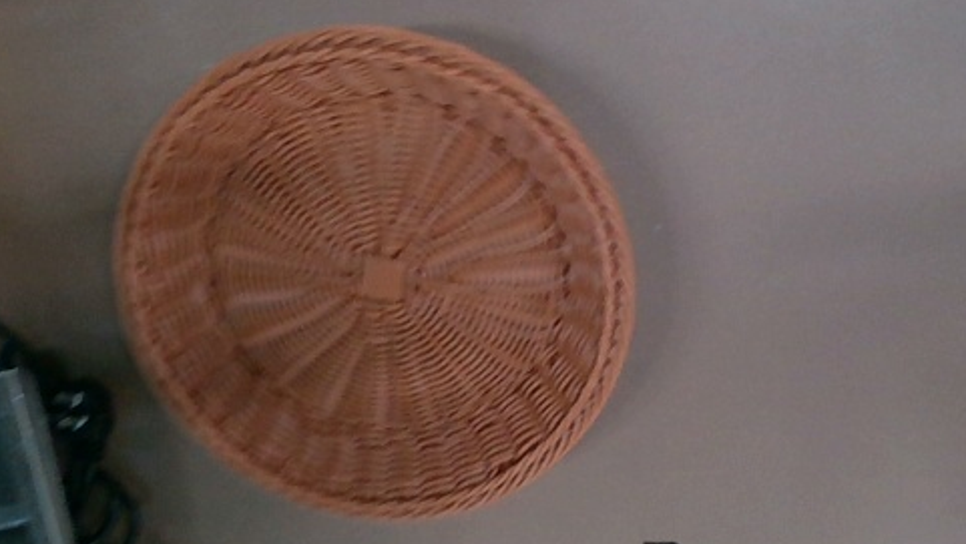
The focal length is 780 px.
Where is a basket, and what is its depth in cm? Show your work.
Pixel: (376, 265)
Edges: (117, 274), (631, 274)
Size in pixels = 631 - 117 = 514 px
Physical size ~ 28.7 cm
Distance from the camera = focal length * physical size / size in pixels = 780 * 28.7 / 514 = 43.6 cm
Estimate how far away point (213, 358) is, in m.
0.48
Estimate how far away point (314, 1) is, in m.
0.43
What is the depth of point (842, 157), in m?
0.46
